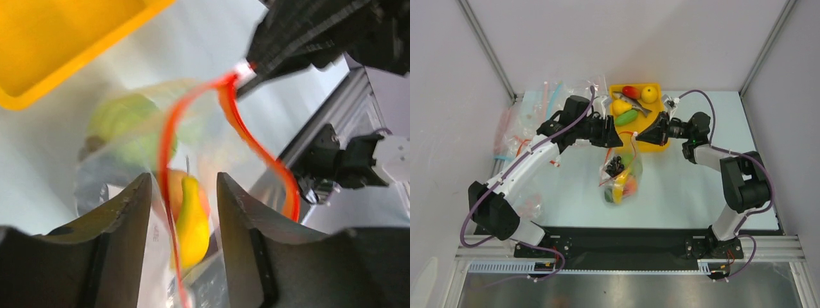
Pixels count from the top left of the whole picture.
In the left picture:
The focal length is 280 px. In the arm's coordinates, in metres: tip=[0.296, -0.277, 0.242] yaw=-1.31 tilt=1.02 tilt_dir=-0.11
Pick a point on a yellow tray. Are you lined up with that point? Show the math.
Yellow tray: at (65, 17)
Spot straight below the gripper: (91, 161)
Gap right in the image ~ -0.032 m
Gap up in the image ~ 0.175 m
Image right, in the arm's axes = (cos(yaw), sin(yaw)) = (cos(-1.31), sin(-1.31)) = (0.258, -0.966)
Image up, in the arm's axes = (-sin(yaw), cos(yaw)) = (0.966, 0.258)
Move = gap right * image right + gap up * image up = -0.032 * (0.258, -0.966) + 0.175 * (0.966, 0.258) = (0.161, 0.076) m
Target = tip + move = (0.296, -0.277) + (0.161, 0.076) = (0.457, -0.201) m
Length of the move = sqrt(0.161**2 + 0.076**2) = 0.178 m
Lined up (within 0.02 m)? 0.178 >= 0.02, so no
